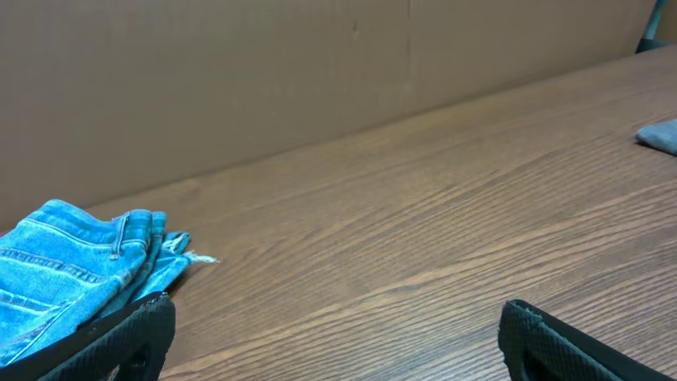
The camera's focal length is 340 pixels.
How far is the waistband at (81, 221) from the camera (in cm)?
36.5
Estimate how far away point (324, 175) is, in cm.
53.1
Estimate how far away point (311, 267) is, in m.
0.362
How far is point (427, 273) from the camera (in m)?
0.328
